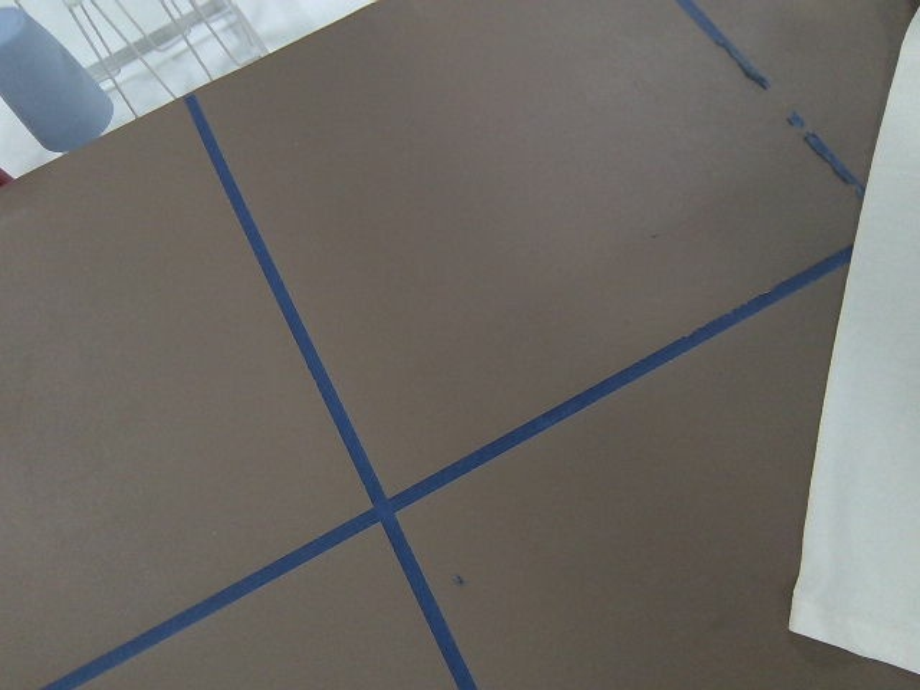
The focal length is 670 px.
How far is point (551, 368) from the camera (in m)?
0.456
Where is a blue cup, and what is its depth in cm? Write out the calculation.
Pixel: (51, 79)
Edge pixels: (9, 108), (70, 53)
Span in the image = sqrt((70 - 9)^2 + (108 - 53)^2) = 82 px
Actual span ≈ 7.4 cm
Distance from the camera = focal length * actual span / span in the image = 670 * 7.4 / 82 = 60.5 cm
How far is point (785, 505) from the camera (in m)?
0.409
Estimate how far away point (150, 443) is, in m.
0.469
